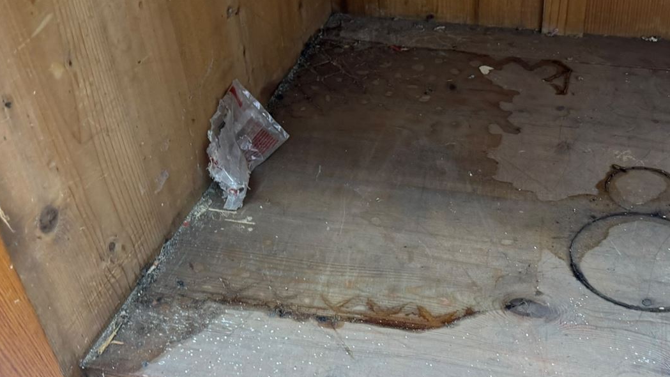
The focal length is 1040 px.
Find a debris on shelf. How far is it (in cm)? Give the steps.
Location: (240, 142)
Edge pixels: (230, 208), (248, 91)
Apparent size = √((248 − 230)² + (208 − 91)²) = 118 px
Actual size ≈ 12.3 cm
Distance from the camera = focal length × actual size / apparent size = 1040 × 12.3 / 118 = 108.4 cm
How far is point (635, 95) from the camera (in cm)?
117.8
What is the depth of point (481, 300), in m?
0.92
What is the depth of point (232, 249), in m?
0.98
